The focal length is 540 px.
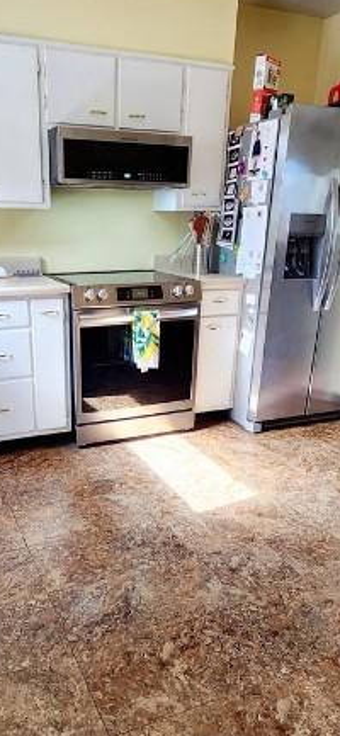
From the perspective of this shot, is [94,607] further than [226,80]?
No

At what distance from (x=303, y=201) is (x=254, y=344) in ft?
2.70

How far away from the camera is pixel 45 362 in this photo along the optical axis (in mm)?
2961

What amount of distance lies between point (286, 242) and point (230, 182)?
2.05 feet

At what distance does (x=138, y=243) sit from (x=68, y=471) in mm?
1667

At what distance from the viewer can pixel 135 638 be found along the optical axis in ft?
5.45

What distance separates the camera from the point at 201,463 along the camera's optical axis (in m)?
2.96

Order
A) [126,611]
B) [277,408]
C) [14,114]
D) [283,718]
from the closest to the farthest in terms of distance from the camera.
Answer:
[283,718], [126,611], [14,114], [277,408]

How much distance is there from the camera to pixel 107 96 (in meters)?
3.16

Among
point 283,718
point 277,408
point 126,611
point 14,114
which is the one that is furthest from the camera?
point 277,408

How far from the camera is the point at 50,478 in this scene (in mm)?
2722

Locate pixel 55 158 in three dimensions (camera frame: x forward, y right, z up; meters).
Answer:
(3.04, -0.63, 1.11)

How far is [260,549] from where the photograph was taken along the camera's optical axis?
7.15ft

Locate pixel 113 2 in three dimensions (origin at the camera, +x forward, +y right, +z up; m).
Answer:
(3.17, -0.32, 1.96)

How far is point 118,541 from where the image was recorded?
2182 mm

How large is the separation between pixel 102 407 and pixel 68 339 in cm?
43

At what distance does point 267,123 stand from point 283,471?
73.8 inches

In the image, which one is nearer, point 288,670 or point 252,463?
point 288,670

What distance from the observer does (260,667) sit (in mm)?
1585

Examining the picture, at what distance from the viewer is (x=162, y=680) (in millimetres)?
1500

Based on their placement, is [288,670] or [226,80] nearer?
[288,670]

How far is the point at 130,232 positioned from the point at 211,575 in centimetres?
239

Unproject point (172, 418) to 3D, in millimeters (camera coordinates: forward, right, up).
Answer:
(3338, 10, -328)
